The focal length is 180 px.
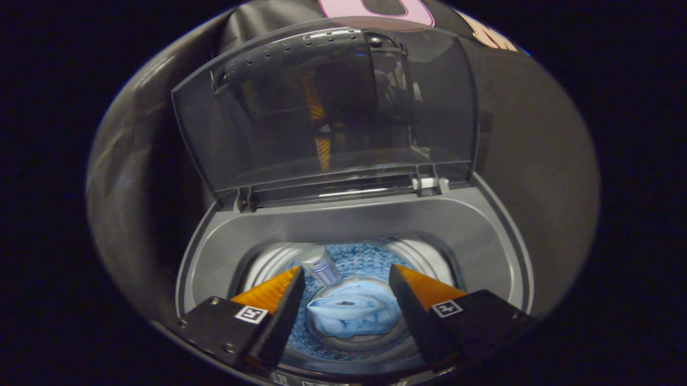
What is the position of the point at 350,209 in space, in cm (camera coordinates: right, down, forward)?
(0.2, 1.3, 20.7)

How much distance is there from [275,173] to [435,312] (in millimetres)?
244

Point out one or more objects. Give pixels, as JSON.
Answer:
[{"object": "grey top-loading washing machine", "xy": [349, 225]}, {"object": "smoky transparent lid", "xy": [327, 112]}]

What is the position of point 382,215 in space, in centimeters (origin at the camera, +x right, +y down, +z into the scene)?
(4.0, 2.1, 20.8)

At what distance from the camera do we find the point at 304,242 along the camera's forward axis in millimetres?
245

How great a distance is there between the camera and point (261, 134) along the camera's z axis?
0.598 feet

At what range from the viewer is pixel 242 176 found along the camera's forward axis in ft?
0.745

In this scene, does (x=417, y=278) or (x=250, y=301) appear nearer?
(x=250, y=301)

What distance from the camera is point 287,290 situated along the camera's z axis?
0.100 meters

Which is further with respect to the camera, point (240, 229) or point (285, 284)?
point (240, 229)

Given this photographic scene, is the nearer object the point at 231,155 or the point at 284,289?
the point at 284,289

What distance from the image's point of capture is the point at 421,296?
0.085m

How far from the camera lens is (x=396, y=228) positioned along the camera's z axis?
0.217 meters

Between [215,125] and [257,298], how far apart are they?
236 millimetres

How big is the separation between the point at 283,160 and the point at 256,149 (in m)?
0.040

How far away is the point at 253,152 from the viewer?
0.199m

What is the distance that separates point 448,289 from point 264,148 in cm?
24.8

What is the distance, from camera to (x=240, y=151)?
0.646ft
